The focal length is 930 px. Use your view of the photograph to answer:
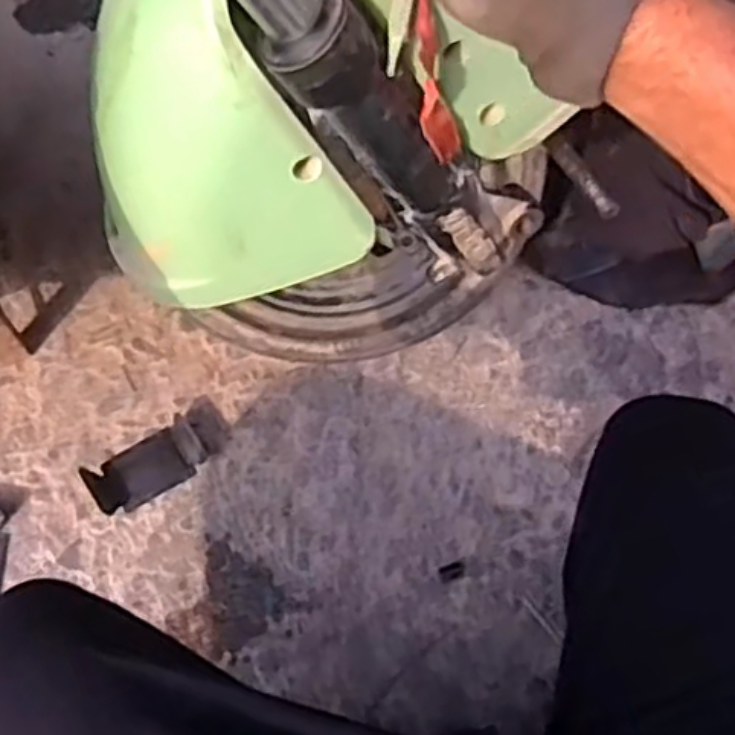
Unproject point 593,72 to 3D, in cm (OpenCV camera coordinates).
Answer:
(7.2, -9.3, 30.0)

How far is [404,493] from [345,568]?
0.093m

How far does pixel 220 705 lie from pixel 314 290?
0.435 meters

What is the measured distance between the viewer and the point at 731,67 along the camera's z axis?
0.290 m

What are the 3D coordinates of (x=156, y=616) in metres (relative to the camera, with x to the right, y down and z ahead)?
(-0.198, 0.235, 0.855)

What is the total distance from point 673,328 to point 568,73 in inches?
28.27

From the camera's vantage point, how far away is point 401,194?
478 mm

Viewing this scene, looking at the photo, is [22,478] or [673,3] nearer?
[673,3]

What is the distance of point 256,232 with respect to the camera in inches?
18.95

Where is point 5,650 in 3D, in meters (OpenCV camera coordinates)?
(-0.222, 0.174, 0.558)

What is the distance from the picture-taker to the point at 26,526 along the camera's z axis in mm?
880

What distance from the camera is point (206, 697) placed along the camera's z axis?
1.832 ft

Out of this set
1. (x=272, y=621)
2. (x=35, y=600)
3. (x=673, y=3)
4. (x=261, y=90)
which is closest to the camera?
(x=673, y=3)

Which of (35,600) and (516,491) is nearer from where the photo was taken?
(35,600)

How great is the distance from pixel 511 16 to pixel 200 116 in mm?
184

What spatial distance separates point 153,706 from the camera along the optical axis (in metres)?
0.541

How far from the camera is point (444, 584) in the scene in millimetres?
875

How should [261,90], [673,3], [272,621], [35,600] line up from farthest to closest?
[272,621]
[35,600]
[261,90]
[673,3]

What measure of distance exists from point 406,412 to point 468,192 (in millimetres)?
464

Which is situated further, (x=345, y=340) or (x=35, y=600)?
(x=345, y=340)

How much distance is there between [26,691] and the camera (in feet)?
1.767

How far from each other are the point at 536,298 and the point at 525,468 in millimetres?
189

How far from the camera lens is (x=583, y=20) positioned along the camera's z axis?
0.946ft
